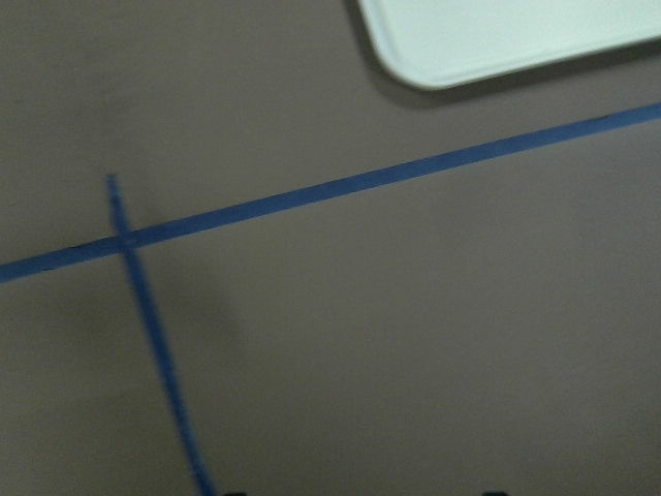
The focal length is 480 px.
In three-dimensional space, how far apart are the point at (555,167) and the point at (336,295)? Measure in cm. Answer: 16 centimetres.
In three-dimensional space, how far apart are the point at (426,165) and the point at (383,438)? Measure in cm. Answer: 17 centimetres.
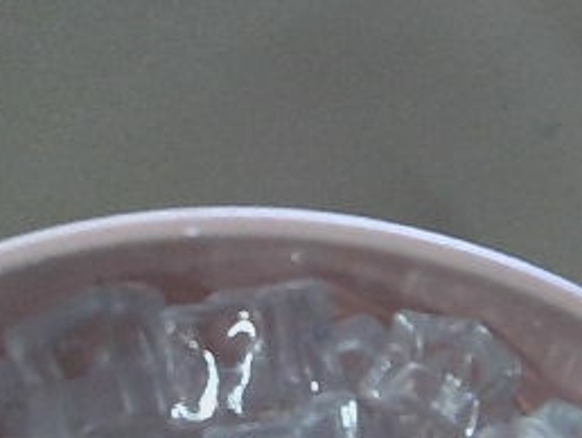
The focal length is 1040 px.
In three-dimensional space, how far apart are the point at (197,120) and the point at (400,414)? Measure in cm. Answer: 8 centimetres.
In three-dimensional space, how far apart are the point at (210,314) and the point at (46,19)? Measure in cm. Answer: 8 centimetres.
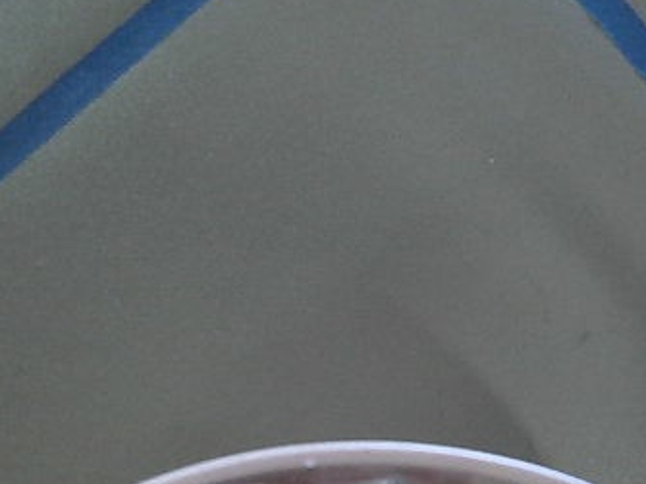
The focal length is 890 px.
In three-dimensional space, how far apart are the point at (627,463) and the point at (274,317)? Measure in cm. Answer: 10 centimetres.
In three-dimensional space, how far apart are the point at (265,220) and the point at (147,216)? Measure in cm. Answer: 3 centimetres.
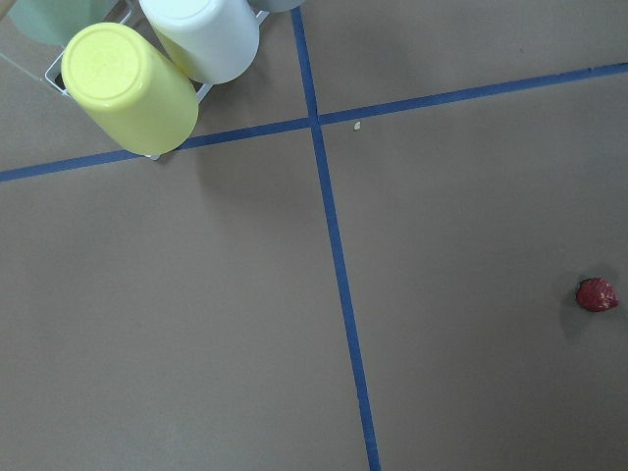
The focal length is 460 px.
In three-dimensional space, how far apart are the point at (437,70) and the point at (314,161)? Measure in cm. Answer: 14 centimetres.
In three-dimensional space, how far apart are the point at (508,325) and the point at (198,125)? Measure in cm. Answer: 34 centimetres.
